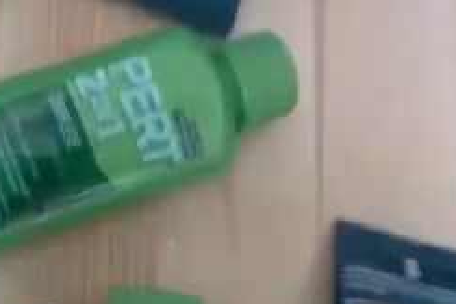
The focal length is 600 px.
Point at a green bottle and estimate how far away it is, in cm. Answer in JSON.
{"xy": [10, 160], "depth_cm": 13.0}
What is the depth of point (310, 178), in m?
0.165
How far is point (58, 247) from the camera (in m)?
0.155
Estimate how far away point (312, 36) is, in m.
0.169
